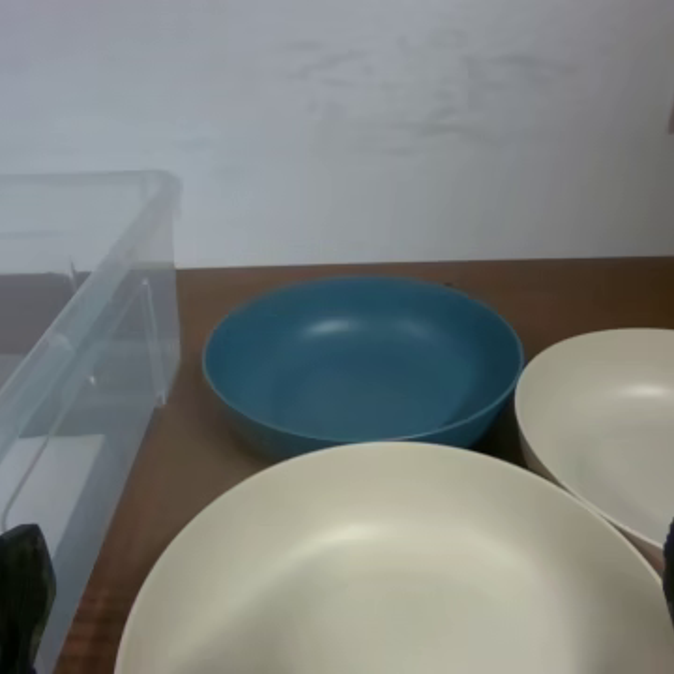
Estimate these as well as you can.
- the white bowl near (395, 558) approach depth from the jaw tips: 146 millimeters
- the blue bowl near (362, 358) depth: 458 millimeters
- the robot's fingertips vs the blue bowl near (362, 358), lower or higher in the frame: Lower
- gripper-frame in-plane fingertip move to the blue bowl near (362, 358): Right: 12 millimeters / down: 135 millimeters
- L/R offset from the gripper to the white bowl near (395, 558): Right: 24 millimeters
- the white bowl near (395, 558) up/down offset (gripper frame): Down: 145 millimeters
